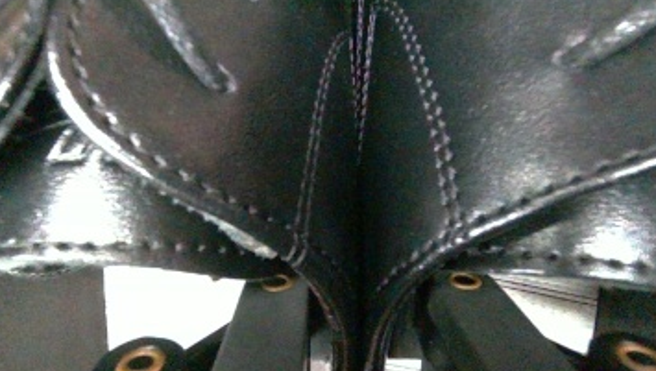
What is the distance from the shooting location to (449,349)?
6.4 centimetres

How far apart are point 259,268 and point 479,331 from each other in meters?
0.037

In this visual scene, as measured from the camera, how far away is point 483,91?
2.72 inches

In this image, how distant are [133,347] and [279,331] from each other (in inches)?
0.86

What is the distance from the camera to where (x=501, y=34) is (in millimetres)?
70

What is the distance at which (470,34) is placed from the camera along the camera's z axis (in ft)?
0.242

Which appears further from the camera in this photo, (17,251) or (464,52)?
(464,52)

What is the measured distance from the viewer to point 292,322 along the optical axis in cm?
6.3

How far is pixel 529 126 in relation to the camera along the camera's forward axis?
63 millimetres

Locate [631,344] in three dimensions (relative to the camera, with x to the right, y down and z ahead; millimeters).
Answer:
(44, 23, 59)

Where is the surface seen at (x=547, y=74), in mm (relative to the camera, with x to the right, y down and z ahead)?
(34, -17, 64)

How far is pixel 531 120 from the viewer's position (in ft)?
0.207

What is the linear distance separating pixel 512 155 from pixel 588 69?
1.7 cm

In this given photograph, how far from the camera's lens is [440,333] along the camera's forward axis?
0.223ft

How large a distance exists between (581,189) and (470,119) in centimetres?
2.0

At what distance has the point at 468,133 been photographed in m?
0.068

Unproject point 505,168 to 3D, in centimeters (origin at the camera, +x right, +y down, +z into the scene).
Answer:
(2.7, -0.3, 6.3)
